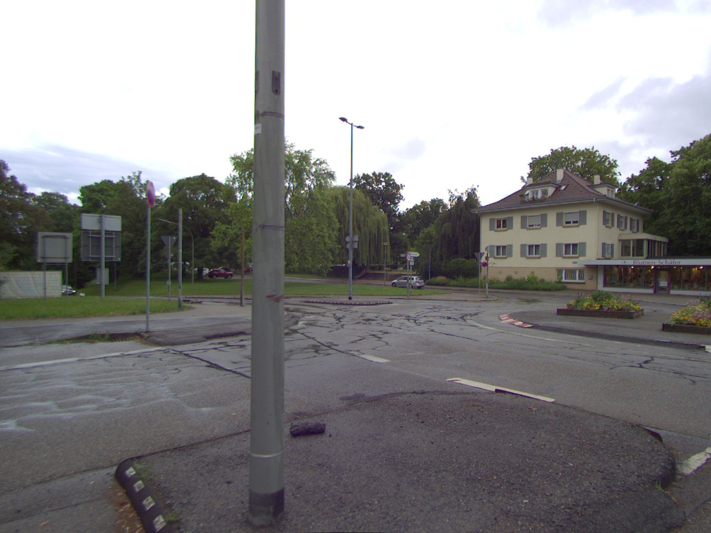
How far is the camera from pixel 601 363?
292 inches

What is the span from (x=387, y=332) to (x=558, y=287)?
38.4 meters

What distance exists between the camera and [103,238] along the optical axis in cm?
2529

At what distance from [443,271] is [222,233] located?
28.3m

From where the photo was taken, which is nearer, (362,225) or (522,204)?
(522,204)

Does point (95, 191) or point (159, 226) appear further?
point (95, 191)

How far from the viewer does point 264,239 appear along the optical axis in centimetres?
227

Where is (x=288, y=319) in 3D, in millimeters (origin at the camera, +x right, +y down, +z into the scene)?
(-2117, 1576, 13635)

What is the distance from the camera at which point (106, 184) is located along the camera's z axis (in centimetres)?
7710

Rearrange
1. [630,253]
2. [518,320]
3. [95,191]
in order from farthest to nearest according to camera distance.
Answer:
[95,191] → [630,253] → [518,320]

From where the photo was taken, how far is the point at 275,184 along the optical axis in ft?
7.41

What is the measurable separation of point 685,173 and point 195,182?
2385 inches

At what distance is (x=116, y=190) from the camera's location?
224 ft

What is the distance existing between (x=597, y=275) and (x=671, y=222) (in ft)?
49.0

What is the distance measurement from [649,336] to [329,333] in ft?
25.4

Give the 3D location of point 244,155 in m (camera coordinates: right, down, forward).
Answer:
(-0.58, -0.55, 2.25)

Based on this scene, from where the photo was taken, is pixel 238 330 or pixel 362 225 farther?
pixel 362 225

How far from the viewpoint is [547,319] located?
44.8 feet

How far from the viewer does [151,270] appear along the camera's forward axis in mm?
76251

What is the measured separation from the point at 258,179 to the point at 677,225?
60671 mm

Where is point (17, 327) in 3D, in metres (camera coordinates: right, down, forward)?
(-7.85, 1.36, 10.04)

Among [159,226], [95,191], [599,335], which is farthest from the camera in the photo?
[95,191]

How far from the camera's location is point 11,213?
5521 centimetres
